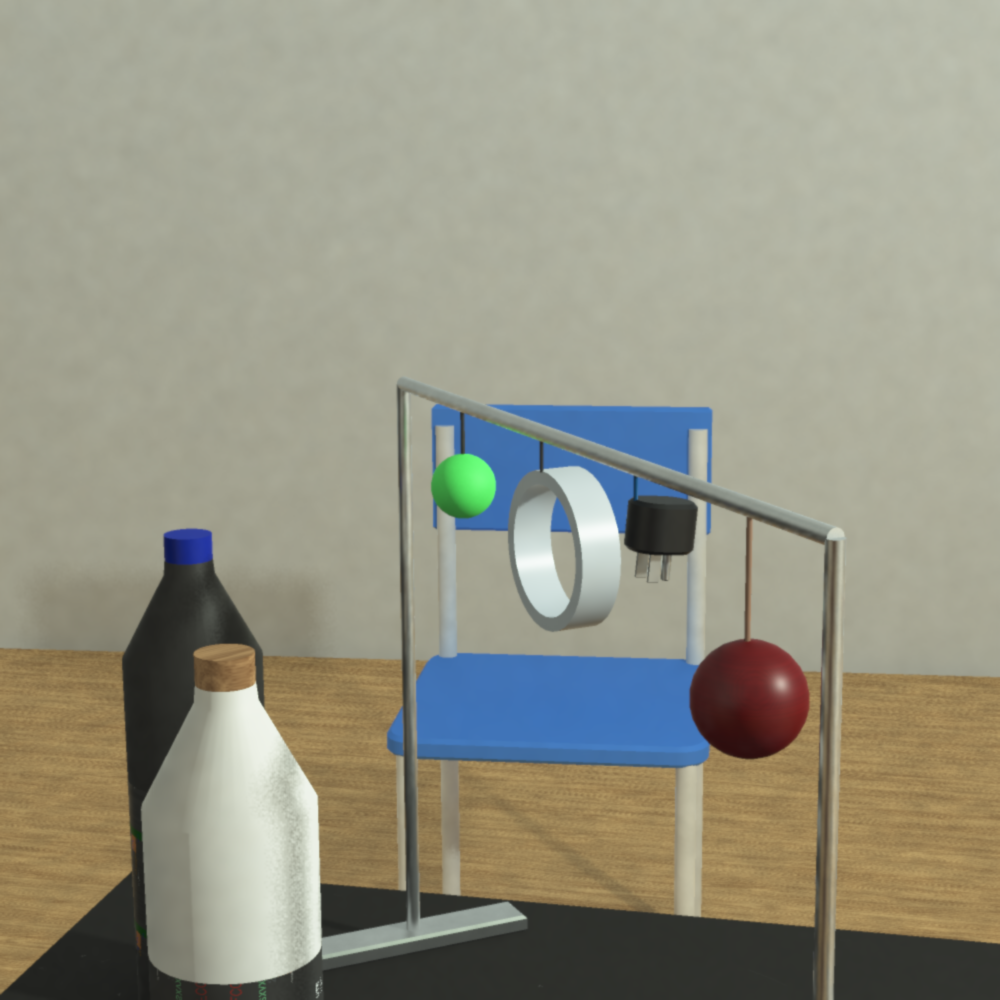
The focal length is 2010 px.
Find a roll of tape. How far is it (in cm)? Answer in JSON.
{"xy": [588, 545], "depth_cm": 110.1}
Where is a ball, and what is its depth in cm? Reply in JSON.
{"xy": [463, 486], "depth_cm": 121.6}
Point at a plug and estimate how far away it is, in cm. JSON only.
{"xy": [659, 533], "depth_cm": 102.6}
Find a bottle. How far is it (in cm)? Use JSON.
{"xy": [231, 850], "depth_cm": 97.0}
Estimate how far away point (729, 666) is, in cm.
93.2
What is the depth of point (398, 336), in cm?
452.9
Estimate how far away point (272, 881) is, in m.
0.981
